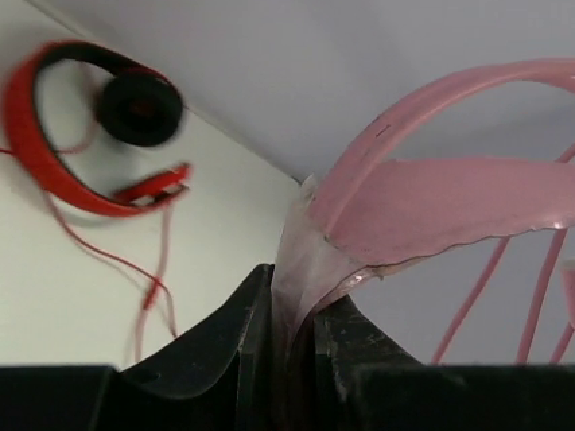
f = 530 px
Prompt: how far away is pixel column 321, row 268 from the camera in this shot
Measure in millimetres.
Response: 116 millimetres

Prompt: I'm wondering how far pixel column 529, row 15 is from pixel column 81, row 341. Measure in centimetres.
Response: 63.4 centimetres

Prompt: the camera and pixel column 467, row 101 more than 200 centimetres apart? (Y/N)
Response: N

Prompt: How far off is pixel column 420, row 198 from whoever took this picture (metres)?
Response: 0.132 metres

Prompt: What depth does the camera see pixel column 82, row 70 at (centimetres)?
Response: 55.9 centimetres

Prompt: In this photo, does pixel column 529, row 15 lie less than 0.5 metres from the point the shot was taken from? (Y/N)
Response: N

